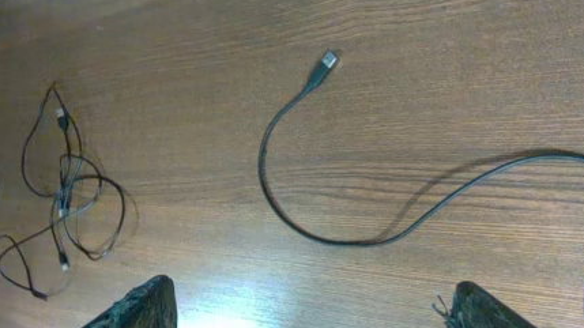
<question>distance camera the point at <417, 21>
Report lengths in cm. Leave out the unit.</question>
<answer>40.4</answer>
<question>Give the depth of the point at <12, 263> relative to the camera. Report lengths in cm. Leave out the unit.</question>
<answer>81.9</answer>
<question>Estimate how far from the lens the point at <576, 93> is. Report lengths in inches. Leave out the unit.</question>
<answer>13.1</answer>
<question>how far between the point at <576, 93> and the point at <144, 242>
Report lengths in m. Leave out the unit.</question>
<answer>0.538</answer>
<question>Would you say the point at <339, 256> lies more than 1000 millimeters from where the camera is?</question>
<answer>nope</answer>
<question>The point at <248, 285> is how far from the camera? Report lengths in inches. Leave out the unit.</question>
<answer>20.4</answer>
